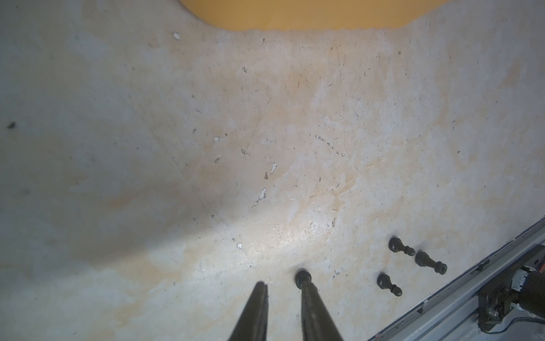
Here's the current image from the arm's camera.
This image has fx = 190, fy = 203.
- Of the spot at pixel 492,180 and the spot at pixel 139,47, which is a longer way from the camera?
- the spot at pixel 492,180
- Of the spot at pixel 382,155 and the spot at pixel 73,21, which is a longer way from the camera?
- the spot at pixel 382,155
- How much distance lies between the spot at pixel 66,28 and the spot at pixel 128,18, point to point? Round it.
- 3 cm
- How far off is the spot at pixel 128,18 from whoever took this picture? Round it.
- 11 cm
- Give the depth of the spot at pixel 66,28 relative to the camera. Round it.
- 10 cm
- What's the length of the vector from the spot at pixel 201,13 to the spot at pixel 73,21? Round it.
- 7 cm
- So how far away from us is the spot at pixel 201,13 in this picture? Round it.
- 11 cm
